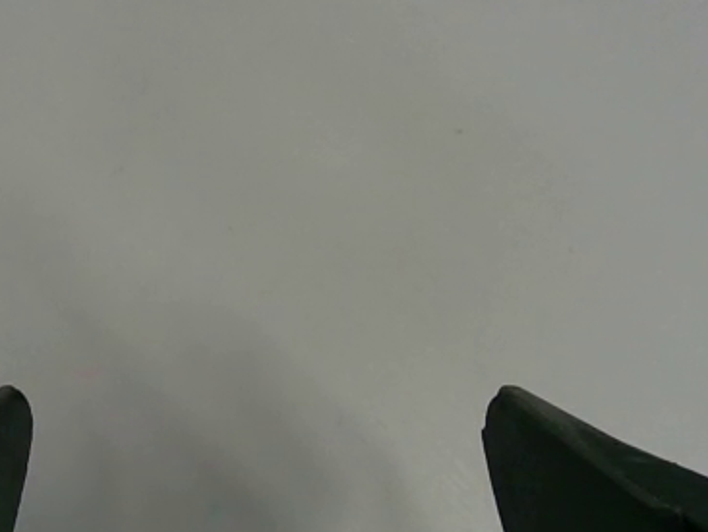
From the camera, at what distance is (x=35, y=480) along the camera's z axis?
26.2cm

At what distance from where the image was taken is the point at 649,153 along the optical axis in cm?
33.3

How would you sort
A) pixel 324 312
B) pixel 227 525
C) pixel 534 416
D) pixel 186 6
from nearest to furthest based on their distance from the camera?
pixel 534 416 < pixel 227 525 < pixel 324 312 < pixel 186 6

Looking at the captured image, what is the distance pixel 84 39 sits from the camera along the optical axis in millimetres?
331

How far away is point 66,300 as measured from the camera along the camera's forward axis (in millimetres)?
288

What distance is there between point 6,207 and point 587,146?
243 mm

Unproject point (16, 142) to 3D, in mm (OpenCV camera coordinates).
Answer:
(-144, -53, 311)

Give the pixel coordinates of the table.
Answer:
(219, 51)

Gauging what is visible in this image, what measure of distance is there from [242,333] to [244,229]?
0.04 m

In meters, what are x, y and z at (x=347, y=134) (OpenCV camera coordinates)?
(-0.004, -0.055, 0.324)

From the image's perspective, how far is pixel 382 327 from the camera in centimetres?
29.5

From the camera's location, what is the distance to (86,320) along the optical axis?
28.5cm

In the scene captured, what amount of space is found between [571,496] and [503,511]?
34mm

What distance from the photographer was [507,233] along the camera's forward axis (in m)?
0.31

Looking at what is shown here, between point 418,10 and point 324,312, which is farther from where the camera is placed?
point 418,10

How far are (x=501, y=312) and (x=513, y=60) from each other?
0.383 feet

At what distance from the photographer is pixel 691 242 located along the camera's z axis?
1.047 feet

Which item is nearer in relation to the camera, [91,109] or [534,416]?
[534,416]
